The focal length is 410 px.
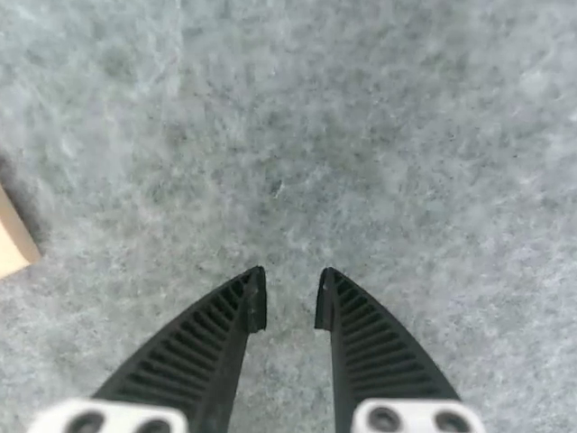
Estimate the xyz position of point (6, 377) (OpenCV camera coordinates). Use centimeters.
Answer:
(-10.2, 5.7, 14.2)

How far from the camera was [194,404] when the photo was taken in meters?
0.079

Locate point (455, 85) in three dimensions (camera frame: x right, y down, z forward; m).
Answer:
(0.052, -0.043, 0.133)

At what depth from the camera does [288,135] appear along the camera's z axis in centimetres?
13.3

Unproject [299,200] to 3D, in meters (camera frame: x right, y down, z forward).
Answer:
(0.001, -0.005, 0.136)

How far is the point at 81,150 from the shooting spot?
0.431 ft

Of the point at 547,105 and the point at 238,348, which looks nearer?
the point at 238,348

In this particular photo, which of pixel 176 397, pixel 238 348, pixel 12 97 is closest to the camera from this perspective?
pixel 176 397

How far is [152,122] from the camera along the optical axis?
13.1 centimetres

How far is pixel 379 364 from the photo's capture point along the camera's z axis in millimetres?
90

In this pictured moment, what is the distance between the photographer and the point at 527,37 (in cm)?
13.2

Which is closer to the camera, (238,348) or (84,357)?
(238,348)

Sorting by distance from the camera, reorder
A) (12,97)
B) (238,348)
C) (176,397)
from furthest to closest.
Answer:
(12,97)
(238,348)
(176,397)

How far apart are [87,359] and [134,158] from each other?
0.238ft

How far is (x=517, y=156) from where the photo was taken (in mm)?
138

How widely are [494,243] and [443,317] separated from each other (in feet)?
0.103

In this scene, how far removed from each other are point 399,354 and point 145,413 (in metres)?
0.054

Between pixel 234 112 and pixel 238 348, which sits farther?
pixel 234 112

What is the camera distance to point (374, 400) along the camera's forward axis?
0.081m

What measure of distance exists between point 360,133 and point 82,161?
0.091 meters

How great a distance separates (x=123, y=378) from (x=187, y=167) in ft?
0.233

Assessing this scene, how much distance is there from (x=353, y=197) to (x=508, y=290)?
6.5 centimetres

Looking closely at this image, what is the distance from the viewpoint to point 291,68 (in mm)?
130
